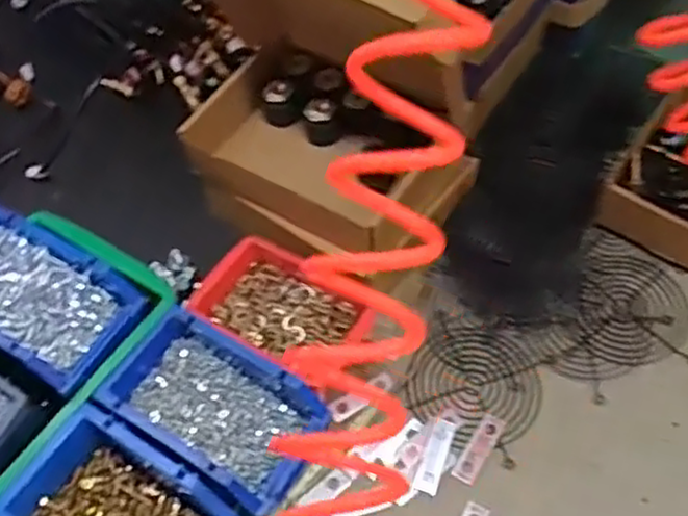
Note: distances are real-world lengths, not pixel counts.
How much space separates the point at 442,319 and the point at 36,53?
1.874 feet

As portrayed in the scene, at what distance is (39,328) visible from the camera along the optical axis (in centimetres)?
60.2

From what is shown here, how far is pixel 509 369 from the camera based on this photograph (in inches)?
25.89

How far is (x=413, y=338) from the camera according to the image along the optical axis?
0.401 m

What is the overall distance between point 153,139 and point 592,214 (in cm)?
46.6

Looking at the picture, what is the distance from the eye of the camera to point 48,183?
31.40 inches

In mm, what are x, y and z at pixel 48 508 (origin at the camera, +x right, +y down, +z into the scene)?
(-227, 192, 575)

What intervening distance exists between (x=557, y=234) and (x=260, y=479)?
13.82 inches

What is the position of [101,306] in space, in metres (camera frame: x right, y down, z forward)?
(-0.201, 0.040, 0.622)

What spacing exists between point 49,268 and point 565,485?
1.492 ft

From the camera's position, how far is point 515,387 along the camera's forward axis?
64.8 cm

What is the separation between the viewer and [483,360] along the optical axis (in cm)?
66.5

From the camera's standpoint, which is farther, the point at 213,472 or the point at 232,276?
the point at 232,276

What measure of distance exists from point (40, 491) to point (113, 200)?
33.6cm

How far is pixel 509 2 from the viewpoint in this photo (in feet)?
2.413

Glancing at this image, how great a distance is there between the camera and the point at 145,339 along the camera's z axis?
615 millimetres

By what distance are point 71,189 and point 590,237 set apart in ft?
1.741

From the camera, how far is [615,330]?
0.671 meters

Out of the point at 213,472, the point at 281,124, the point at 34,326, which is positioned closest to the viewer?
the point at 213,472

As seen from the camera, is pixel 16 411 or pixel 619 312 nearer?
pixel 16 411

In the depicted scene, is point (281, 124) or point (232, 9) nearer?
point (232, 9)

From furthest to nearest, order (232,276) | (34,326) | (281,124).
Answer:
(281,124) → (232,276) → (34,326)

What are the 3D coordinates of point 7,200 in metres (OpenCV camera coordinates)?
(-0.353, -0.061, 0.787)
